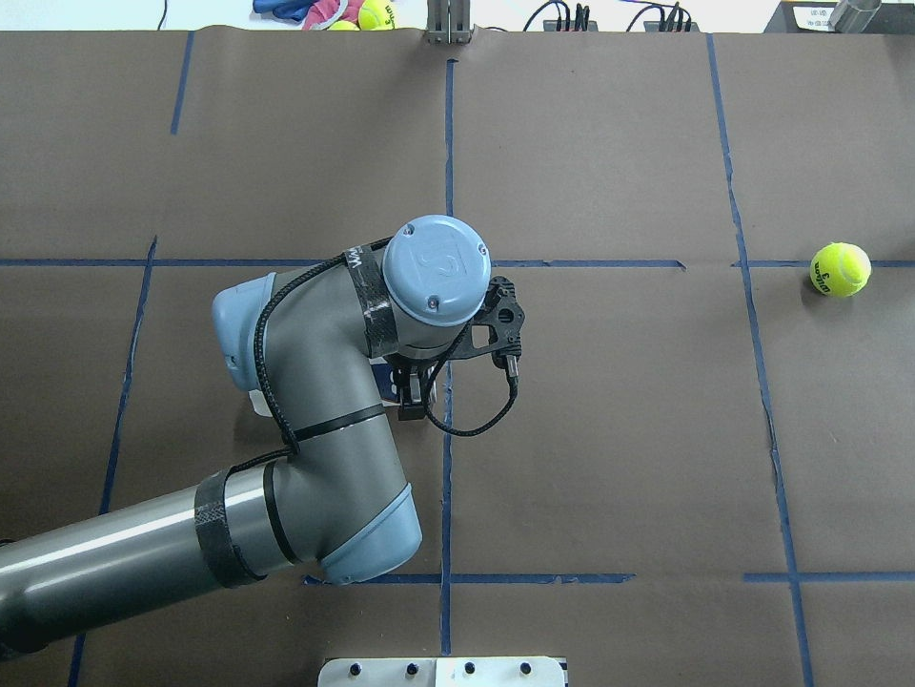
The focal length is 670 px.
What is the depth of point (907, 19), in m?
1.106
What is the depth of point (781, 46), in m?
1.033
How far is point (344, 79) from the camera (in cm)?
100.6
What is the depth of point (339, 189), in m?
0.938
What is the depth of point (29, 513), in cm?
77.4
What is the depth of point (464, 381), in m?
0.838
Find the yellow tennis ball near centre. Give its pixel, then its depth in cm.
(837, 269), 83.6 cm
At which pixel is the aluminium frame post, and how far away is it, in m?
(448, 21), 0.992 m
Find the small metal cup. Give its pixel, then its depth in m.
(847, 16), 1.080 m
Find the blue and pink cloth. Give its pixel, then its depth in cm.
(316, 15), 116.6 cm
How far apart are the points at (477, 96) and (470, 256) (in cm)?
61.6
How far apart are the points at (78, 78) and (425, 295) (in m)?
0.859
